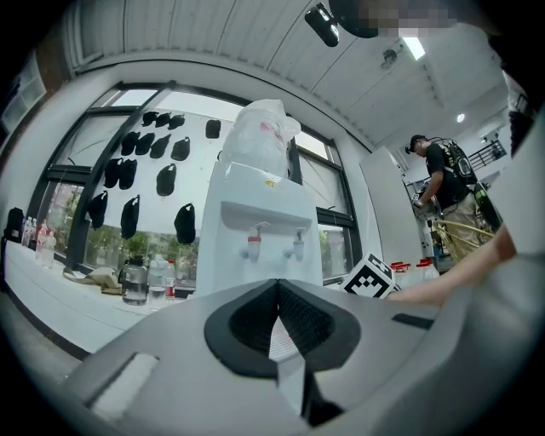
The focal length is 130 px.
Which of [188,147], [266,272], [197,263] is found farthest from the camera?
[188,147]

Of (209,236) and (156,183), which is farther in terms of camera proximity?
(156,183)

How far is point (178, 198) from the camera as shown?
2.530 feet

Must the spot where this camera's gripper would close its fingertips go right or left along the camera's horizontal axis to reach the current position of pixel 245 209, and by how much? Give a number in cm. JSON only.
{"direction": "left", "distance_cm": 6.5}

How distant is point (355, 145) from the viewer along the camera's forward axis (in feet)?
5.92

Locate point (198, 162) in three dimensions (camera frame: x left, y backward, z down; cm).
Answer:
(60.3, -90.4, -44.1)

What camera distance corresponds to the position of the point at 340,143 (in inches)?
72.34

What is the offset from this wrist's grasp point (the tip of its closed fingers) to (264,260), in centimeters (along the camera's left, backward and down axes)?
(2.9, -16.5, 4.3)

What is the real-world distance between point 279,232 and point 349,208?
156.3cm

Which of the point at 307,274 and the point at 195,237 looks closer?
the point at 307,274

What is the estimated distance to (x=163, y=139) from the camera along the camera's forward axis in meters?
0.80

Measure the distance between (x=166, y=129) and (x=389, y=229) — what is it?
7.874 ft

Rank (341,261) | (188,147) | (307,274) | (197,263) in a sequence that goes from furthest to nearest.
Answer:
1. (341,261)
2. (188,147)
3. (307,274)
4. (197,263)

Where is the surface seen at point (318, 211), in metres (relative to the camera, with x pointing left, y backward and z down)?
(-0.435, -1.220, -0.051)

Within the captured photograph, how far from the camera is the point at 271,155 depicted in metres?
0.41

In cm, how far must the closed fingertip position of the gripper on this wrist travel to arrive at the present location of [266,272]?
17.4

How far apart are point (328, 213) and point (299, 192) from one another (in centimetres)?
106.7

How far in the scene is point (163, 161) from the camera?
0.77 metres

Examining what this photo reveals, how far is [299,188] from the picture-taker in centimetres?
35.3

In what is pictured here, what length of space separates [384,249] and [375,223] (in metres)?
0.31

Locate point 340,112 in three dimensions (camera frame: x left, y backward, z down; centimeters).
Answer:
(-115.2, -171.4, -180.8)

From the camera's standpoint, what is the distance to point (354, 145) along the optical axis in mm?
1776

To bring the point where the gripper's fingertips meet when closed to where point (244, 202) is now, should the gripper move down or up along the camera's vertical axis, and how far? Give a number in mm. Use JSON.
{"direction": "up", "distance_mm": 83}

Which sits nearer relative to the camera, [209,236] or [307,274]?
[209,236]

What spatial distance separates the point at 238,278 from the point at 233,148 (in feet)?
1.26

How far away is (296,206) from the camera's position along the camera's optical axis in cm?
32.4

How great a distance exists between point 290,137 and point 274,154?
279mm
